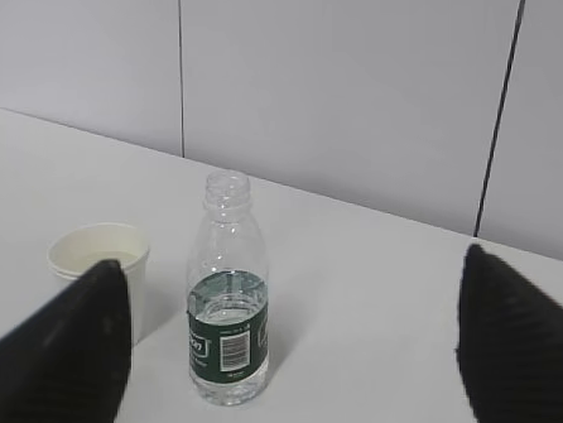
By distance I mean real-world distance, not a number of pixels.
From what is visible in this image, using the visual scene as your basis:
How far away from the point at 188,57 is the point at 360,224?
0.991 feet

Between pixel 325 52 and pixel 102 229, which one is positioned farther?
pixel 325 52

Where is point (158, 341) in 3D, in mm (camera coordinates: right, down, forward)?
(-103, 108, 533)

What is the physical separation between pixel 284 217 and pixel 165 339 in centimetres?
22.6

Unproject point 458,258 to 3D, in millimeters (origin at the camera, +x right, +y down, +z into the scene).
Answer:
(185, 49, 647)

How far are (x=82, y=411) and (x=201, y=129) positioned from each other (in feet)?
2.42

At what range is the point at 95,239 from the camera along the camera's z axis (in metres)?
0.52

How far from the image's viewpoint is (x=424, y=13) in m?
0.61

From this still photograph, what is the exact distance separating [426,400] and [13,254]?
0.42 m

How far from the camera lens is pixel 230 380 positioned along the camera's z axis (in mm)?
458

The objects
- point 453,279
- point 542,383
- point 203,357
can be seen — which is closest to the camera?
point 542,383

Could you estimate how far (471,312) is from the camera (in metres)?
0.11

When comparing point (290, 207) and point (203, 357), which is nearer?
point (203, 357)

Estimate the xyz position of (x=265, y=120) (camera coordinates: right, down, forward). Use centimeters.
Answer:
(-2.0, -11.3, 76.3)

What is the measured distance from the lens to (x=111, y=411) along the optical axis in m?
0.11

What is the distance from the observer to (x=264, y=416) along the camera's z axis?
0.47 meters

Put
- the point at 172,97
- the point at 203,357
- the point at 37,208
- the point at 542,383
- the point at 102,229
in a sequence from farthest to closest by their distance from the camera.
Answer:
the point at 172,97
the point at 37,208
the point at 102,229
the point at 203,357
the point at 542,383

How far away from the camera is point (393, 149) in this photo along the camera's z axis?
0.70 meters

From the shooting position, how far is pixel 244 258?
1.406ft

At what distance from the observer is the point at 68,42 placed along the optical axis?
0.85 meters

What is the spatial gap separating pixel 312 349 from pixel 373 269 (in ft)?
0.43

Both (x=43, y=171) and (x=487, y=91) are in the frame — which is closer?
(x=487, y=91)

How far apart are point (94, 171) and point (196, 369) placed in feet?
1.37
